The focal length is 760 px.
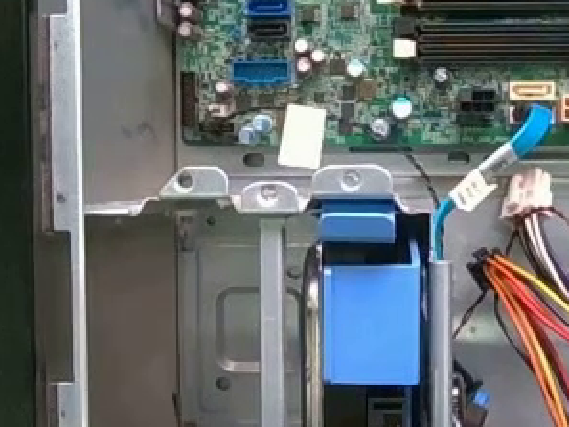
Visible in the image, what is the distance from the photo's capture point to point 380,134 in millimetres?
305

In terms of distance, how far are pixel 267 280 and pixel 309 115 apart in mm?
100

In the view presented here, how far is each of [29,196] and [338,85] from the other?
172 mm

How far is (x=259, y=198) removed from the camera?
0.17m

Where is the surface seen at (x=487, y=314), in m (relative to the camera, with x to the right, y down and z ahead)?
(0.086, 0.043, 0.314)

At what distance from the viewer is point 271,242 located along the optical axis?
0.17 m

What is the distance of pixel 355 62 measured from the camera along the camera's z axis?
0.30 m

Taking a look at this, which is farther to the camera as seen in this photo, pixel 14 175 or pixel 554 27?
pixel 554 27

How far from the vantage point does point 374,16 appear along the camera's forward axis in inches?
11.97

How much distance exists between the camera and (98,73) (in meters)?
0.24

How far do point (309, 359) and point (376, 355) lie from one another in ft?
0.05

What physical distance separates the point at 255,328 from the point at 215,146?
3.16 inches

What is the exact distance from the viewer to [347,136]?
0.31 metres

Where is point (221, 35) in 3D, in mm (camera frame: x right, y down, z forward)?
(-25, -73, 313)

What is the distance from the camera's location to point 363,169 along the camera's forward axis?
0.540 feet

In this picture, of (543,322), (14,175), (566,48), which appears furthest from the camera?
(566,48)

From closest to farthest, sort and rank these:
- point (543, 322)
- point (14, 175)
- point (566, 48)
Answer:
point (14, 175), point (543, 322), point (566, 48)

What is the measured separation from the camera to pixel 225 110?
1.028 ft

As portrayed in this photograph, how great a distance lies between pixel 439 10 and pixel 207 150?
11.0 cm

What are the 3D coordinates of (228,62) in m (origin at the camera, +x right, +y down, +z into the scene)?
(-0.022, -0.062, 0.313)

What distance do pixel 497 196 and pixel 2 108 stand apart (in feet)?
0.69

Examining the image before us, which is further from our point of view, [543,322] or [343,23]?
[343,23]

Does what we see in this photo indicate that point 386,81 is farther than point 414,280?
Yes
